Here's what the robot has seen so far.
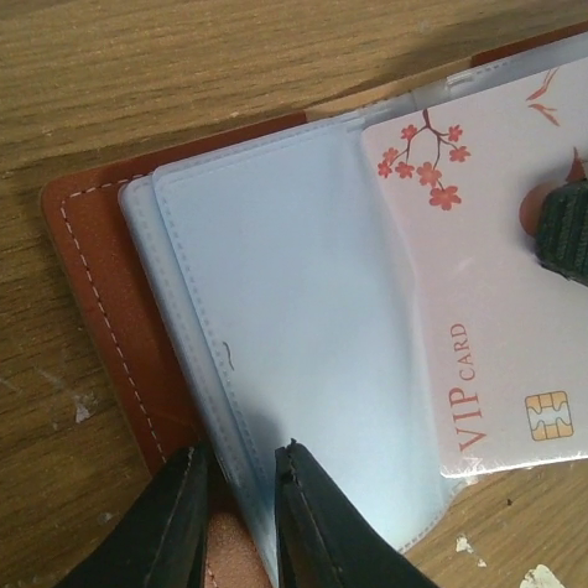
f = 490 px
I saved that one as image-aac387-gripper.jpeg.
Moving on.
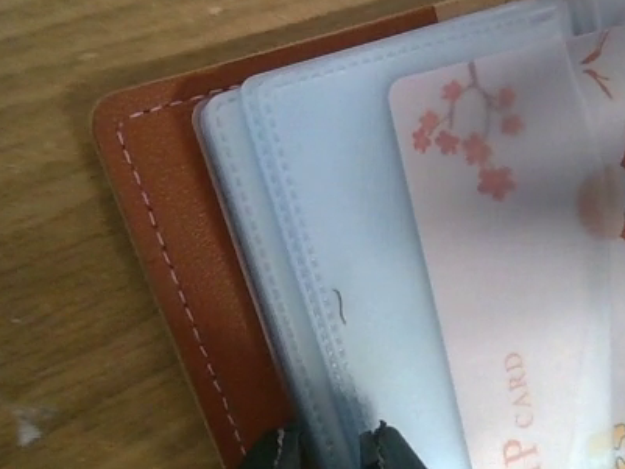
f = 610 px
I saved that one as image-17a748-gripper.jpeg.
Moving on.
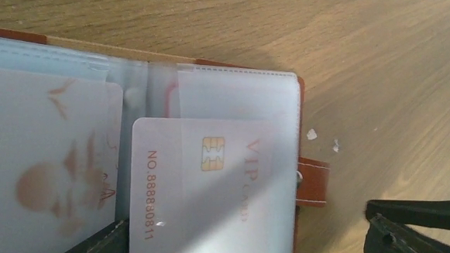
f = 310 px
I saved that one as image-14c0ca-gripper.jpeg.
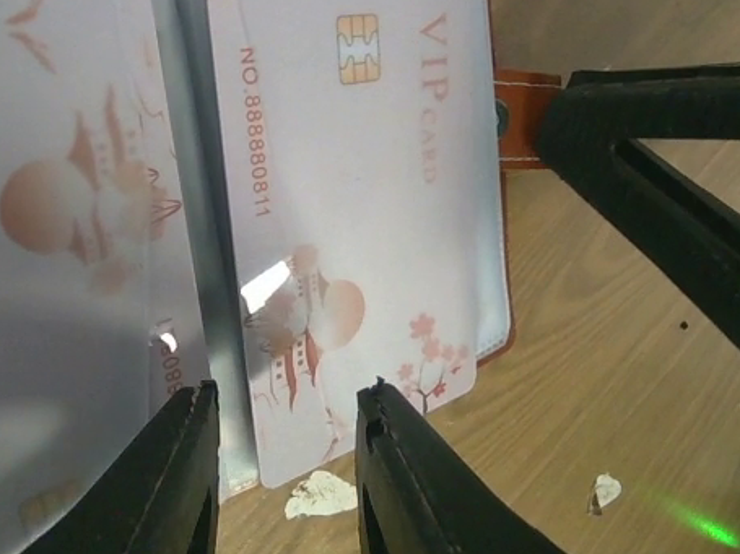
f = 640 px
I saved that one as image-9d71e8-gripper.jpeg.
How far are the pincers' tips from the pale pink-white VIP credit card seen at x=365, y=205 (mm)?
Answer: 40
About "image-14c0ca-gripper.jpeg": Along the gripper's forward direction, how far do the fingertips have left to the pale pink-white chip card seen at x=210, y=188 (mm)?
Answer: 12
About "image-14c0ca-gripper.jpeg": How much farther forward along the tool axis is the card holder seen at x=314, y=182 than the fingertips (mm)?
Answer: 44
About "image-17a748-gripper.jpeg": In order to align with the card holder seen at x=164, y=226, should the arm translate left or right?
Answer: left
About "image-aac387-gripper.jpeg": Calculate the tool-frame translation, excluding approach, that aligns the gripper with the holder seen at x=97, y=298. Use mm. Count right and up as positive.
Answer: [-27, 34]
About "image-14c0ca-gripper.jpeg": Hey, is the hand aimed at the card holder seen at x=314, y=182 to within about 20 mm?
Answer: No.
